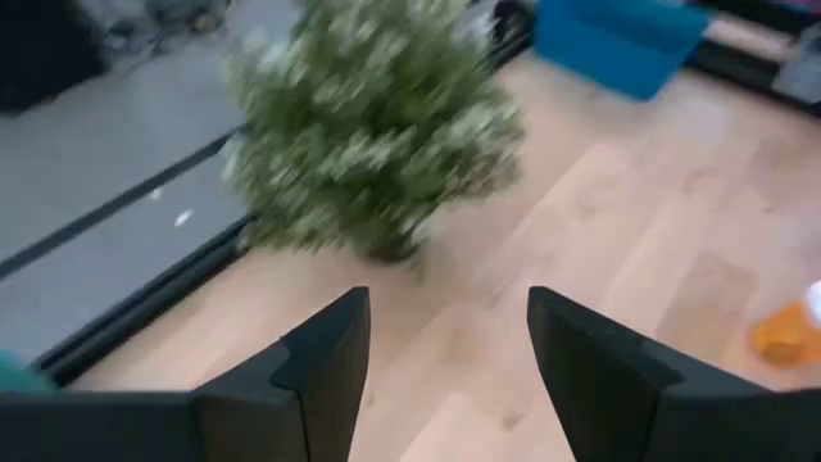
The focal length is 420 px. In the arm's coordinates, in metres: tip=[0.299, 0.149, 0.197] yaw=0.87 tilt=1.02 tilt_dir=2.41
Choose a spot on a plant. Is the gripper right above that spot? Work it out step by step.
Plant: at (372, 122)
Going straight down, the gripper lands at: (417, 459)
Offset right in the image ≈ -0.030 m
Offset up in the image ≈ 0.120 m
Image right, in the arm's axes = (cos(yaw), sin(yaw)) = (cos(0.87), sin(0.87)) = (0.645, 0.764)
Image up, in the arm's axes = (-sin(yaw), cos(yaw)) = (-0.764, 0.645)
Move = offset right × image right + offset up × image up = -0.030 × (0.645, 0.764) + 0.120 × (-0.764, 0.645) = (-0.111, 0.054) m
New position = tip + move = (0.299, 0.149) + (-0.111, 0.054) = (0.188, 0.203) m
Distance to move = √((-0.111)² + 0.054²) = 0.123 m
Lined up (within 0.02 m)? 0.123 ≥ 0.02, so no
